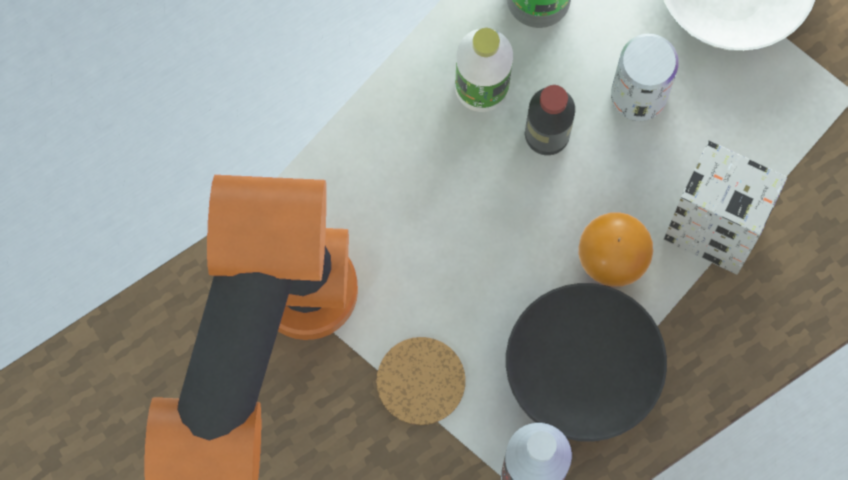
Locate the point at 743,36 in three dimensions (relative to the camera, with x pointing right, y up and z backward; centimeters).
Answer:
(37.2, 23.7, -265.9)

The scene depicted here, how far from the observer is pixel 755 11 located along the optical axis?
2.676 m

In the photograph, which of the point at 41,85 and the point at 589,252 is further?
the point at 41,85

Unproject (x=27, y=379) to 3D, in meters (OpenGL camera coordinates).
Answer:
(-0.445, -0.157, -2.566)

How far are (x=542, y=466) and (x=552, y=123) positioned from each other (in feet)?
1.315

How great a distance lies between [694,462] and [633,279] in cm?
99.1

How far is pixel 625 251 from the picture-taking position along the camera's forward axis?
252.8 cm

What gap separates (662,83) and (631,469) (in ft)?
1.412

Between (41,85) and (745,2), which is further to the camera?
(41,85)

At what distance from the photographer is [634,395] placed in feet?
8.365

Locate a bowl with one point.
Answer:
[586,361]

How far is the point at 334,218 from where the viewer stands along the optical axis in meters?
2.614

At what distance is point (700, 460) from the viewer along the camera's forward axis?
3.480 meters

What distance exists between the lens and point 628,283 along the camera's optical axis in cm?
255.6

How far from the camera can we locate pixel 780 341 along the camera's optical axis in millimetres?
2582

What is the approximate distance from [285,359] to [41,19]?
1.271m

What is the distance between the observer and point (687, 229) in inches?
99.61

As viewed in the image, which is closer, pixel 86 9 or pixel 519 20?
pixel 519 20

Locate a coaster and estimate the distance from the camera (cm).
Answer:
(421,380), 256.2 cm
